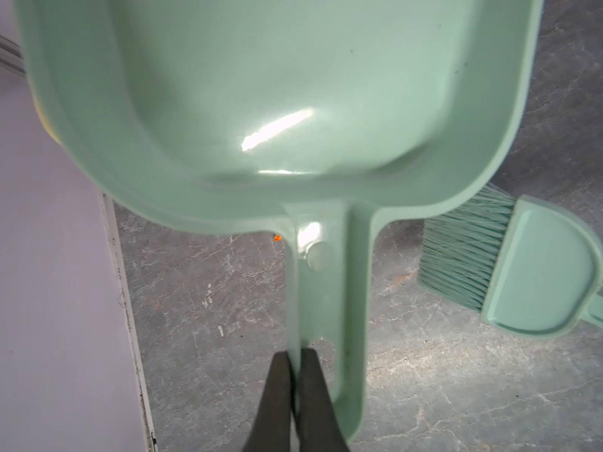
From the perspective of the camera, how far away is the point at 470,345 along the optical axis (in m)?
0.332

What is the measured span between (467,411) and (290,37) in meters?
0.426

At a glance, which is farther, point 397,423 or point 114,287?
point 114,287

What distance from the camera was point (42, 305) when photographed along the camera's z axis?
376 millimetres

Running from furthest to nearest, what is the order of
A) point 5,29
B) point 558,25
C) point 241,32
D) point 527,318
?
1. point 5,29
2. point 558,25
3. point 527,318
4. point 241,32

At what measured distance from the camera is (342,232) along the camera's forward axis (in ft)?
0.281

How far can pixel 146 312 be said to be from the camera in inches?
17.00

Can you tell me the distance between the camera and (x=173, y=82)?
0.257 ft

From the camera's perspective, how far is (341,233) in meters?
0.086

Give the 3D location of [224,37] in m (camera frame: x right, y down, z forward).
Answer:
(-0.024, -0.056, 0.078)

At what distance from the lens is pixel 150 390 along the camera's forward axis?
0.428 meters

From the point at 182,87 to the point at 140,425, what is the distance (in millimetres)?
608

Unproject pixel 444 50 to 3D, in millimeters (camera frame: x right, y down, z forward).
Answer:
(55, -64, 101)

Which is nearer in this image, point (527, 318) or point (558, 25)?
point (527, 318)

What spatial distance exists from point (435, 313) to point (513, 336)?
8.7cm

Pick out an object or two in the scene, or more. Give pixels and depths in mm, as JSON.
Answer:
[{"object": "dustpan", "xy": [275, 98], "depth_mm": 90}]

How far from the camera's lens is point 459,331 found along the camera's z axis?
33.5 centimetres

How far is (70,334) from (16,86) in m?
0.403
